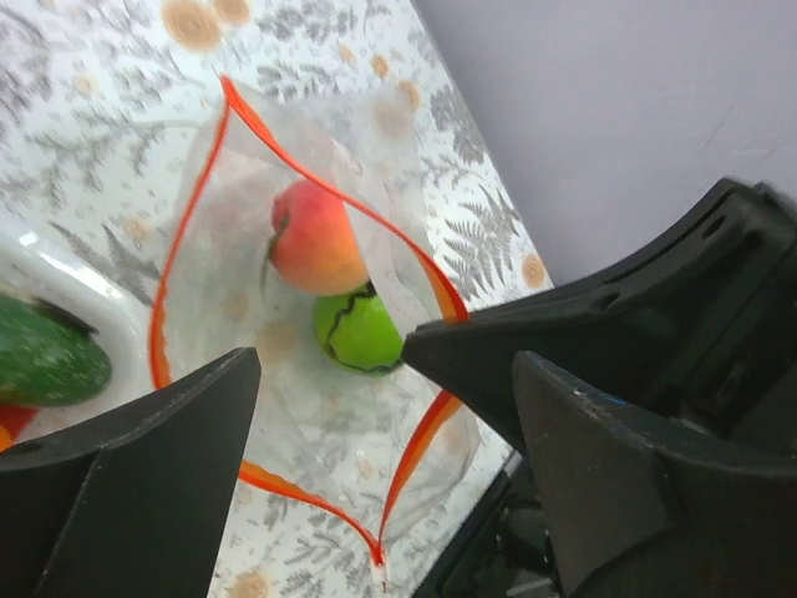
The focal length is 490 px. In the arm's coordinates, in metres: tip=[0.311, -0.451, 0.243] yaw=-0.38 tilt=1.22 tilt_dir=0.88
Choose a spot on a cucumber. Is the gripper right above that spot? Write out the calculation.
Cucumber: at (54, 366)
Going straight down, the gripper lands at: (174, 390)
Gap right in the image ~ -0.074 m
Gap up in the image ~ 0.003 m
Image right, in the arm's axes = (cos(yaw), sin(yaw)) = (cos(-0.38), sin(-0.38)) = (0.929, -0.371)
Image up, in the arm's axes = (-sin(yaw), cos(yaw)) = (0.371, 0.929)
Move = gap right * image right + gap up * image up = -0.074 * (0.929, -0.371) + 0.003 * (0.371, 0.929) = (-0.068, 0.030) m
Target = tip + move = (0.311, -0.451) + (-0.068, 0.030) = (0.243, -0.421) m
Length of the move = sqrt((-0.068)**2 + 0.030**2) = 0.074 m
Lined up (within 0.02 m)? 0.074 >= 0.02, so no
